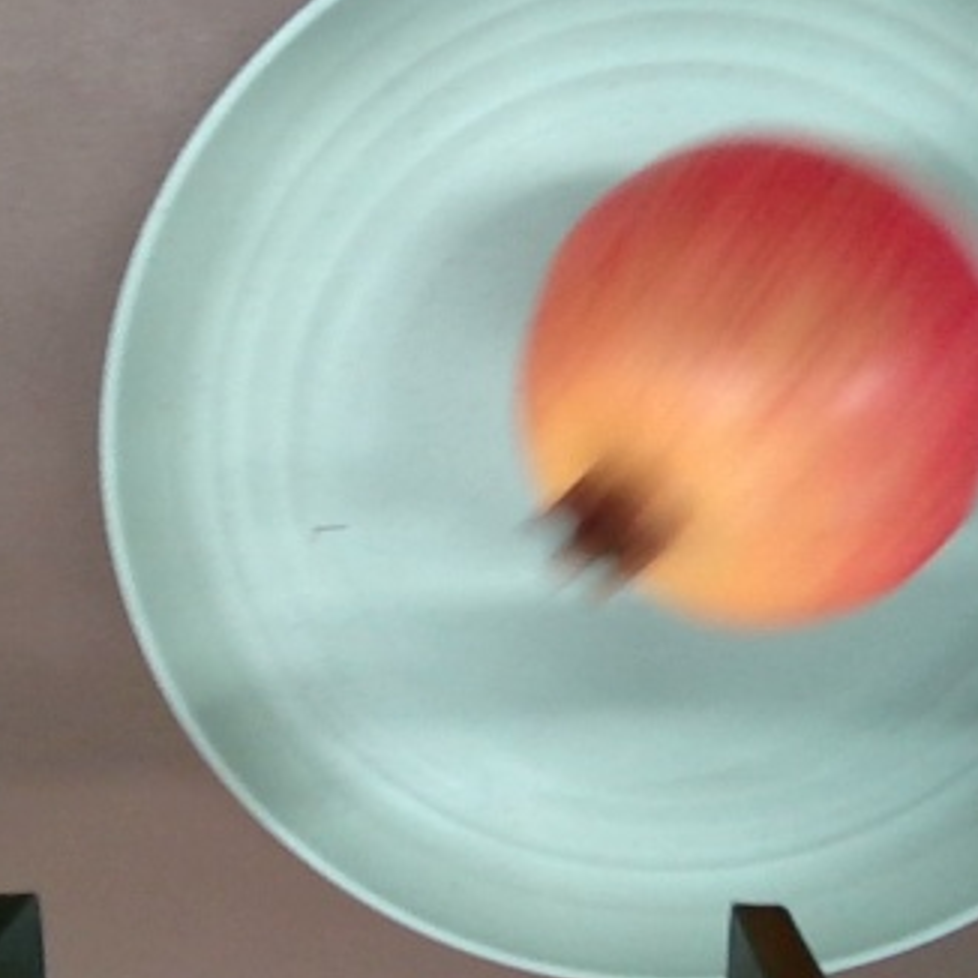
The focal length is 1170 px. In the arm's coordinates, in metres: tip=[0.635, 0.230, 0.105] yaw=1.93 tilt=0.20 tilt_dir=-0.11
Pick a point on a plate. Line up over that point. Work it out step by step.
Plate: at (547, 775)
Where the gripper would land: (459, 646)
Offset right in the picture ≈ 0.019 m
Offset up in the picture ≈ -0.031 m
Picture right, in the arm's axes = (cos(yaw), sin(yaw)) = (cos(1.93), sin(1.93)) = (-0.352, 0.936)
Picture up, in the arm's axes = (-sin(yaw), cos(yaw)) = (-0.936, -0.352)
Move = offset right · picture right + offset up · picture up = 0.019 · (-0.352, 0.936) + (-0.031) · (-0.936, -0.352) = (0.022, 0.029) m
Target = tip + move = (0.635, 0.230) + (0.022, 0.029) = (0.657, 0.259) m
Length of the move = √(0.022² + 0.029²) = 0.036 m
Already lined up (within 0.02 m)? 0.036 ≥ 0.02, so no
